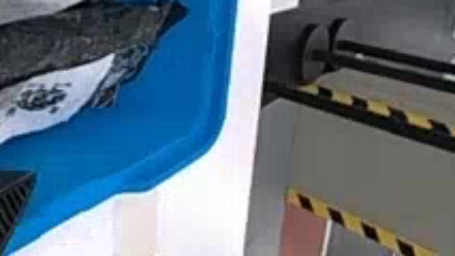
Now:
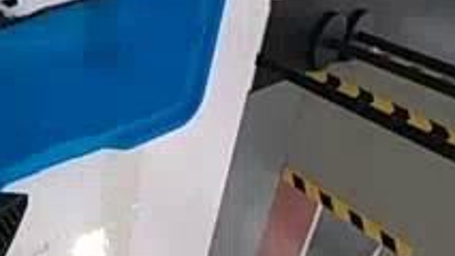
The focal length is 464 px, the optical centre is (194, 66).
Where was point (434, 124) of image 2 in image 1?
[432, 122]
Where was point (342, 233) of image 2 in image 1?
[355, 246]
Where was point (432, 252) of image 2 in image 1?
[453, 254]
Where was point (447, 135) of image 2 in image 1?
[448, 130]
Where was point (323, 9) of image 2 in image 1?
[304, 23]
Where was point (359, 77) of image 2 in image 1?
[350, 85]
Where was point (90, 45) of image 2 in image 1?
hidden
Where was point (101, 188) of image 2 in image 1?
[114, 244]
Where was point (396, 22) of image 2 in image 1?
[375, 27]
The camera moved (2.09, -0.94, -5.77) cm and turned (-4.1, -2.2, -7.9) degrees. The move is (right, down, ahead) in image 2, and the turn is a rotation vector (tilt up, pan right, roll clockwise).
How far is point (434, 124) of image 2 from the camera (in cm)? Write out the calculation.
Same point in image 1: (432, 122)
Lens distortion: small
Without the rotation = (432, 122) rotated by (4.1, 2.2, 7.9) degrees = (445, 123)
Parallax in x = 445 - 434 = 11 px
Pixels from centre = 445 - 194 = 251 px
Depth = (focal length · move right - pixels from centre · move ahead) / parallax = (464 · 2.09 - 251 · (-5.77)) / 11 = (969.76 - (-1448.27)) / 11 = 2418.03 / 11 = 219.8 cm
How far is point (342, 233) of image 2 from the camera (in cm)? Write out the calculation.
Same point in image 1: (355, 246)
Lens distortion: small
Without the rotation = (355, 246) rotated by (4.1, 2.2, 7.9) degrees = (347, 232)
Parallax in x = 347 - 342 = 5 px, too small to triangulate
Depth ≈ 446.1 cm
